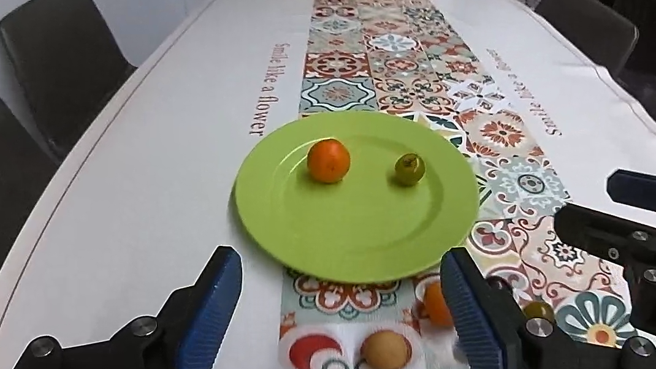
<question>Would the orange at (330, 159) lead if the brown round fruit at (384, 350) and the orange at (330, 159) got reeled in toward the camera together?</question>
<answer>No.</answer>
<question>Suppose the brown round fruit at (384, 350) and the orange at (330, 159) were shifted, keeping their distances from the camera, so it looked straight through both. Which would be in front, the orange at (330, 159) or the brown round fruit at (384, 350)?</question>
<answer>The brown round fruit.</answer>
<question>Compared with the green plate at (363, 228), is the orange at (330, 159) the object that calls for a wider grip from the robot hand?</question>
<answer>No.</answer>
